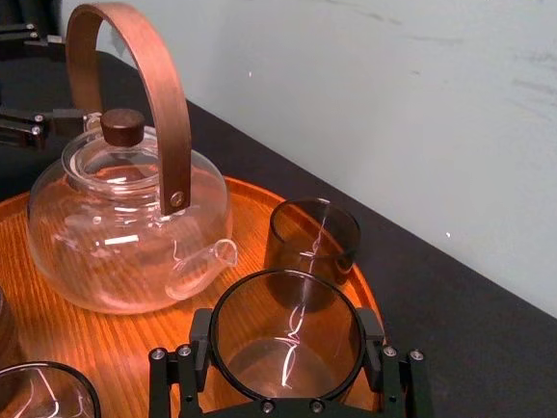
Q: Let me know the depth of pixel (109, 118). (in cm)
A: 23.4 centimetres
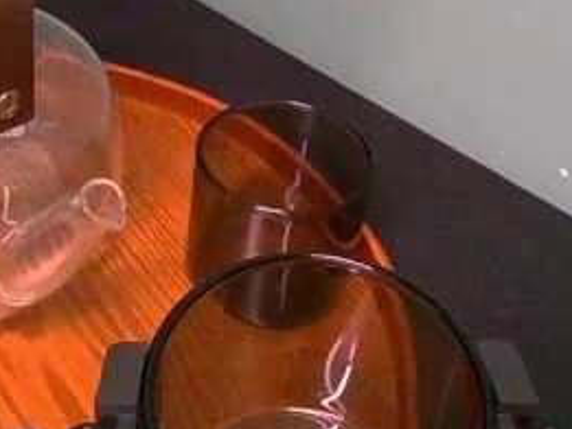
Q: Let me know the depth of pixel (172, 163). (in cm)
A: 39.8 centimetres
